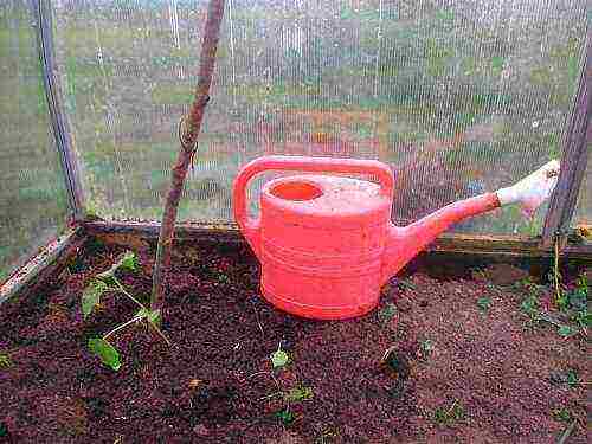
the watering can handle depth (from camera):
1.46 m
sensor-to-watering can opening distance:
1.58 m
real distance the watering can opening at pixel (296, 191) to the watering can spout at pixel (465, 210):
0.33 m
the watering can spout camera distance:
1.51 m
distance from camera to the red watering can:
1.46 m
